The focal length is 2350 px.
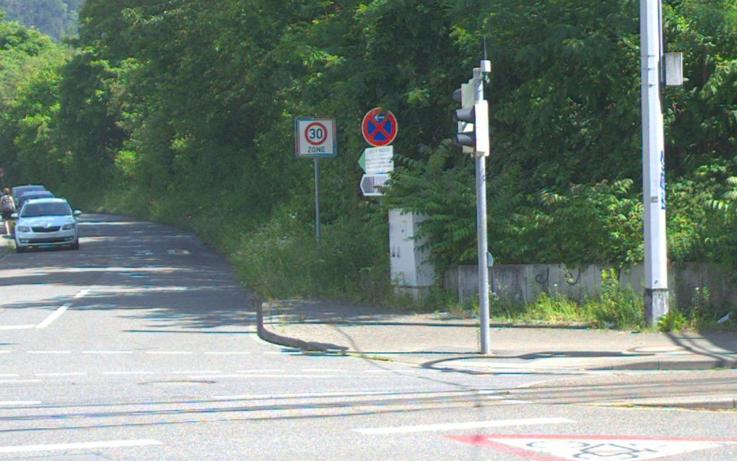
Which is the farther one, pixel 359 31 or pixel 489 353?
pixel 359 31

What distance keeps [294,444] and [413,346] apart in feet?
41.7

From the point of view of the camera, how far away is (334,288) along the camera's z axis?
3594cm

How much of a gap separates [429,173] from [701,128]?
407 centimetres

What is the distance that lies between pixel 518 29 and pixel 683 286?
4.53 meters

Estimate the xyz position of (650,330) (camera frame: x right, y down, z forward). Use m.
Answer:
(3.51, 1.23, 29.13)

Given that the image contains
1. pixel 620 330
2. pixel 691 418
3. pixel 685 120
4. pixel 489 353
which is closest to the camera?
pixel 691 418

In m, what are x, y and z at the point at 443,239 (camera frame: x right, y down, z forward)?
(1.04, 0.13, 32.42)

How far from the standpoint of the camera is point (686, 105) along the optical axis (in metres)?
31.8

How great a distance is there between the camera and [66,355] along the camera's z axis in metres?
27.4

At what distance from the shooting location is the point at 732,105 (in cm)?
3149

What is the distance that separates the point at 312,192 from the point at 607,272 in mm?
24629

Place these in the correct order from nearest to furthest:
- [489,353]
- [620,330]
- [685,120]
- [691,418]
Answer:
[691,418]
[489,353]
[620,330]
[685,120]

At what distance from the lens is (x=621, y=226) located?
3096cm

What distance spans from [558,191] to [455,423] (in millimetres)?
17199

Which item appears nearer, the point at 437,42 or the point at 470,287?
the point at 470,287

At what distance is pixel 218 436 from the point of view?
52.6 ft

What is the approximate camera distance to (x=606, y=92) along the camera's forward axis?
106ft

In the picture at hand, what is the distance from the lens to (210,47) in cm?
5499

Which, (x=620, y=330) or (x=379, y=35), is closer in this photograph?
(x=620, y=330)

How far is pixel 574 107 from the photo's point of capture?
32935mm

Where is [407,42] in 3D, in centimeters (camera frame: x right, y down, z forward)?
(60, -283, 3556)

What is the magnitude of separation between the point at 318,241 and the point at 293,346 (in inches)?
522
